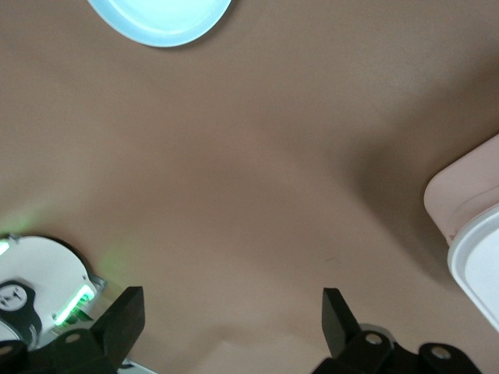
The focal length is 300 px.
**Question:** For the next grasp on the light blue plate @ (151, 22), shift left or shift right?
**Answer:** left

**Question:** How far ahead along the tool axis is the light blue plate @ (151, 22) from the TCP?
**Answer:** 20.7 cm

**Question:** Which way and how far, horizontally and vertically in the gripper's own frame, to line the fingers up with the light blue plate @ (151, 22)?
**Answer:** left 10.7 cm, then up 24.0 cm

